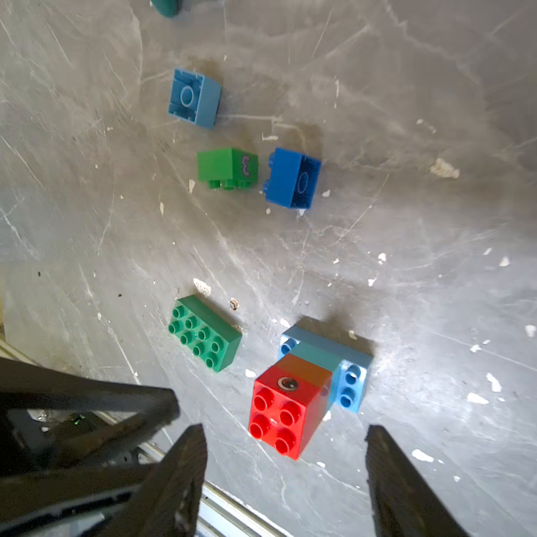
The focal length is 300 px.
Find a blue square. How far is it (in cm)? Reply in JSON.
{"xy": [193, 99], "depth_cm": 22.4}
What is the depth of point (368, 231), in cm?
19.9
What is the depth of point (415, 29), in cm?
17.1
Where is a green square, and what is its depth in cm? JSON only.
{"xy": [199, 329], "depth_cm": 25.9}
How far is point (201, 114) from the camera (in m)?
0.23
